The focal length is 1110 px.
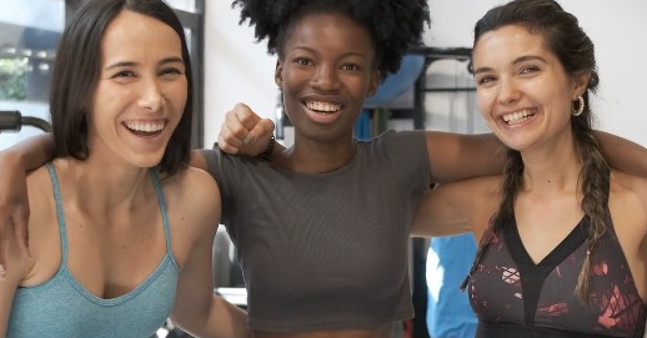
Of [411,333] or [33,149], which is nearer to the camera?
[33,149]

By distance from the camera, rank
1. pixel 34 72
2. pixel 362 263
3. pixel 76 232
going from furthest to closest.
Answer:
pixel 34 72 > pixel 362 263 > pixel 76 232

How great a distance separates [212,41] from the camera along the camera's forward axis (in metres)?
6.72

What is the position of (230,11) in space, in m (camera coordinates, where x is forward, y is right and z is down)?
(6.70, -0.56, -0.94)

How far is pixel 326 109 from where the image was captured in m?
2.19

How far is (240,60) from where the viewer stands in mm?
6649

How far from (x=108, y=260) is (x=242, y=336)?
557mm

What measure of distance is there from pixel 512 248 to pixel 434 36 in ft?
16.7

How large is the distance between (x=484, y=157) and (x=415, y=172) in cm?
14

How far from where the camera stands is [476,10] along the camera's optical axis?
6821mm

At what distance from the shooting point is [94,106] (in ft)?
5.72

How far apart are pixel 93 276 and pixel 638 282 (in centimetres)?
89

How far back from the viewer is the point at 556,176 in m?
1.96

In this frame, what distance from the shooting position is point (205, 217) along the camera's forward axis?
6.42ft

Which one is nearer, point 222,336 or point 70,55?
point 70,55

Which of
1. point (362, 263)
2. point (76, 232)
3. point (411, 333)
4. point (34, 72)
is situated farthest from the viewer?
point (411, 333)

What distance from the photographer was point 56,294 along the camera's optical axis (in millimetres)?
1636

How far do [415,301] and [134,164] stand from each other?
16.5 feet

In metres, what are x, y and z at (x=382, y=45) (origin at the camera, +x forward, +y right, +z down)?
(2.36, 0.13, -0.26)

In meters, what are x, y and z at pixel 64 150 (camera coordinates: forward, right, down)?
(1.77, -0.41, -0.03)

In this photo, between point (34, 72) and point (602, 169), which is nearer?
point (602, 169)

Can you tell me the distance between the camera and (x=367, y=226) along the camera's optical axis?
2148mm

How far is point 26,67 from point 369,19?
351cm
